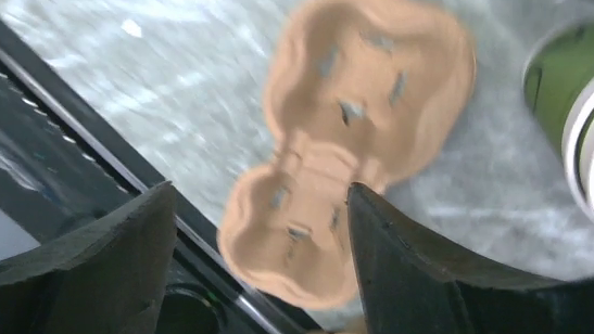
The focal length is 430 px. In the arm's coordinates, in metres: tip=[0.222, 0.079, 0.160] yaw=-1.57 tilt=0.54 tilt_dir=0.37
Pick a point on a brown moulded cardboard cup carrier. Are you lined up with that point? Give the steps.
Brown moulded cardboard cup carrier: pixel (370, 82)
Spot straight below the gripper: (316, 91)
Error right in the picture ≈ 0.034 m
Error up in the picture ≈ 0.004 m
Picture right, in the arm's axes = (cos(yaw), sin(yaw)) = (cos(-1.57), sin(-1.57)) = (0.001, -1.000)
Picture up, in the arm's axes = (-sin(yaw), cos(yaw)) = (1.000, 0.001)
Move = error right × picture right + error up × picture up = 0.034 × (0.001, -1.000) + 0.004 × (1.000, 0.001) = (0.004, -0.034) m
Target = tip + move = (0.222, 0.079) + (0.004, -0.034) = (0.226, 0.045) m
Distance to move = √(0.004² + (-0.034)²) = 0.034 m
Lined up (within 0.02 m)? 0.034 ≥ 0.02, so no
